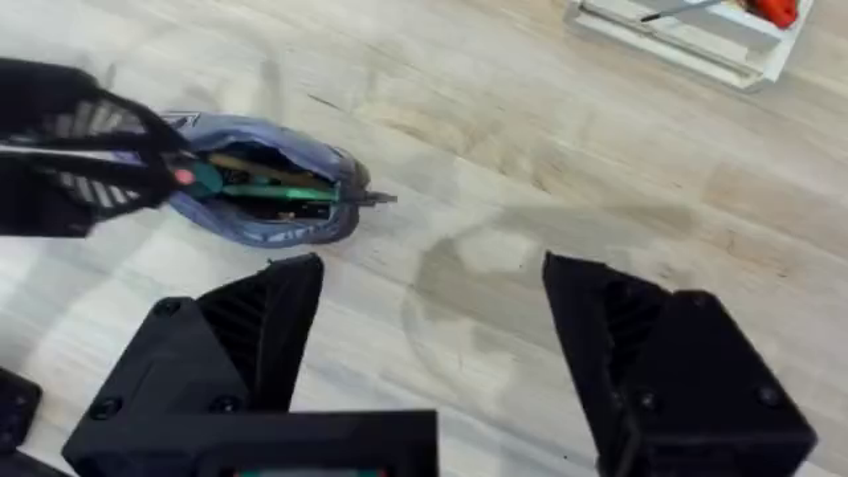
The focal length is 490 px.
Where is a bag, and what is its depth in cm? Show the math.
Location: (272, 221)
Opposite edges: (266, 248), (282, 126)
Span in pixels = √((282 − 266)² + (248 − 126)²) = 123 px
Physical span ≈ 10.2 cm
Depth = focal length × physical span / span in pixels = 490 × 10.2 / 123 = 40.6 cm
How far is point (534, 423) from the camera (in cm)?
45.8
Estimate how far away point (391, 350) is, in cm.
46.8
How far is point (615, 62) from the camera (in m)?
0.449
